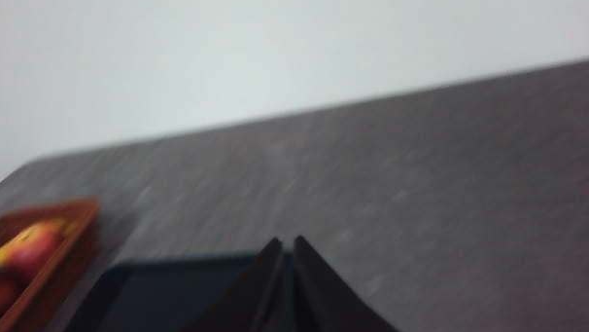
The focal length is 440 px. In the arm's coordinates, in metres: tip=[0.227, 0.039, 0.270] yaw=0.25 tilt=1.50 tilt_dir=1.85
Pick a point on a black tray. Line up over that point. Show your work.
Black tray: pixel (153, 313)
Where the gripper would land: below the image
Offset right in the image: about -0.228 m
Offset up in the image: about 0.251 m
Image right, in the arm's axes = (cos(yaw), sin(yaw)) = (cos(0.25), sin(0.25)) = (0.969, 0.247)
Image up, in the arm's axes = (-sin(yaw), cos(yaw)) = (-0.247, 0.969)
Move = offset right * image right + offset up * image up = -0.228 * (0.969, 0.247) + 0.251 * (-0.247, 0.969) = (-0.283, 0.187) m
Goal = tip + move = (0.227, 0.039) + (-0.283, 0.187) = (-0.056, 0.226) m
Distance to move = sqrt((-0.283)^2 + 0.187^2) = 0.339 m
Lined up to begin with (within 0.02 m)? 0.339 >= 0.02, so no
